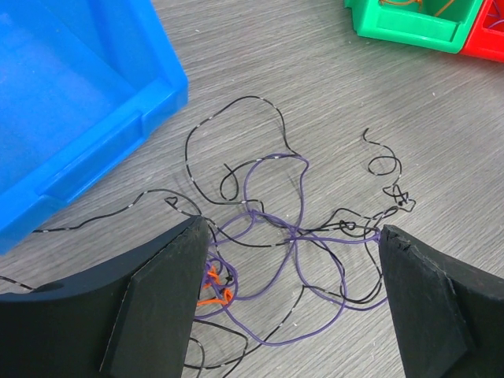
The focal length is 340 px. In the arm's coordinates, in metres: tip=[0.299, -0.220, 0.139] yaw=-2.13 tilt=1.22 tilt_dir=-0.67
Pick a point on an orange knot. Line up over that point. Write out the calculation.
Orange knot: pixel (227, 297)
Spot straight below the gripper: (249, 264)
Error right in the picture ≈ -0.015 m
Error up in the picture ≈ -0.025 m
Picture right, in the arm's axes = (cos(yaw), sin(yaw)) = (cos(-2.13), sin(-2.13)) = (-0.531, -0.848)
Picture up, in the arm's axes = (-sin(yaw), cos(yaw)) = (0.848, -0.531)
Move = error right × picture right + error up × picture up = -0.015 × (-0.531, -0.848) + (-0.025) × (0.848, -0.531) = (-0.013, 0.026) m
Goal = tip + move = (0.299, -0.220) + (-0.013, 0.026) = (0.286, -0.194) m
Length of the move = √((-0.013)² + 0.026²) = 0.029 m
Lined up already (within 0.02 m)? 0.029 ≥ 0.02, so no
